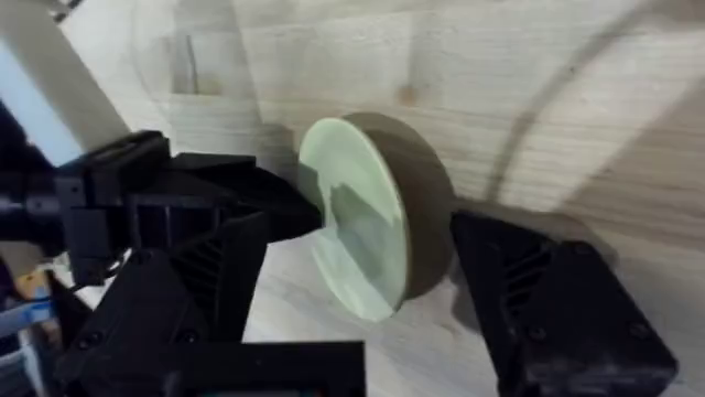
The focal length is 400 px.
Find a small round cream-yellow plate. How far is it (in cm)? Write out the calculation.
Position in the image: (346, 181)
Edges: (335, 119), (377, 320)
Span in pixels = √((377 − 335)² + (320 − 119)²) = 205 px
True span ≈ 11.0 cm
Distance from the camera = focal length × true span ÷ span in pixels = 400 × 11.0 ÷ 205 = 21.5 cm
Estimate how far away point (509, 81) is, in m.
0.175
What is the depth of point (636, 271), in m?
0.162
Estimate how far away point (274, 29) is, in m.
0.256
